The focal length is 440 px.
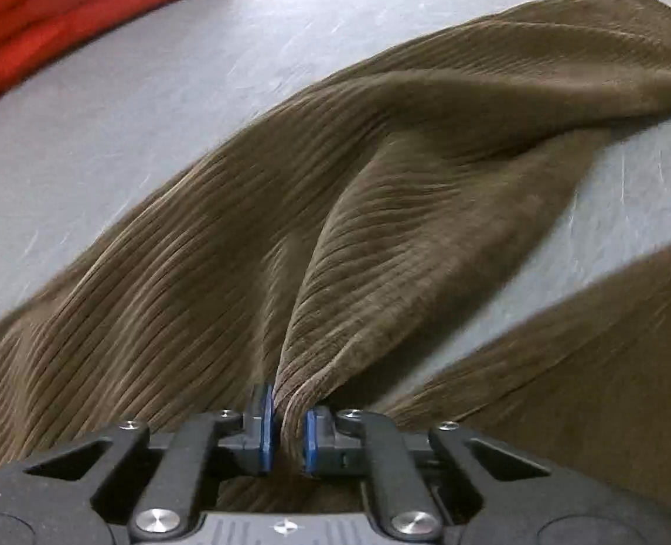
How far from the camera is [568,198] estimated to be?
6.79 inches

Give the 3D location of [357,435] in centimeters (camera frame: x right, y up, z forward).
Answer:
(0.6, -4.0, 10.0)

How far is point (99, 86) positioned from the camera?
36.5 cm

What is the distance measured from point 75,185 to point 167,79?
130mm

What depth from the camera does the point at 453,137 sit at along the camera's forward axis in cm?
18.0

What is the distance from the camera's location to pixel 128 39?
421 millimetres

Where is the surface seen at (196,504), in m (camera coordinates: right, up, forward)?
(-0.022, -0.038, 0.060)

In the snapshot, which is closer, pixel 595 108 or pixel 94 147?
pixel 595 108

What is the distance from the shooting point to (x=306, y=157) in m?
0.171

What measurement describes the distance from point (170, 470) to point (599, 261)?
0.579 ft

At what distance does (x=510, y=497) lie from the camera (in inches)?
2.49

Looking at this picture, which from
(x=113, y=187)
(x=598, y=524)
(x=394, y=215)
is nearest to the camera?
(x=598, y=524)

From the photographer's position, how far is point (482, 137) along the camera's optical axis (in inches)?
7.14

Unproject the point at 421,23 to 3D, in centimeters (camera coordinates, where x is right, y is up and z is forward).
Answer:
(7.6, 20.6, 31.1)

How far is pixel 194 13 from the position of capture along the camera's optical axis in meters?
0.416

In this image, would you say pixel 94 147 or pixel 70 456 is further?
pixel 94 147

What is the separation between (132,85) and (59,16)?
275 millimetres

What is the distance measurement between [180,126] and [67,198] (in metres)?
0.103

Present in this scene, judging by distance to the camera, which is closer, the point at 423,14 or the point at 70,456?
the point at 70,456

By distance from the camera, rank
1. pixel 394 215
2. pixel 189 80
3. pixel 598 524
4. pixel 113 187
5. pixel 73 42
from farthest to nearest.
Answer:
1. pixel 73 42
2. pixel 189 80
3. pixel 113 187
4. pixel 394 215
5. pixel 598 524

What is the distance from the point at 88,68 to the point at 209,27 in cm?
16.1

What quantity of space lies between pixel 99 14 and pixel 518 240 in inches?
23.95

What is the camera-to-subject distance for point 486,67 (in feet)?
0.634
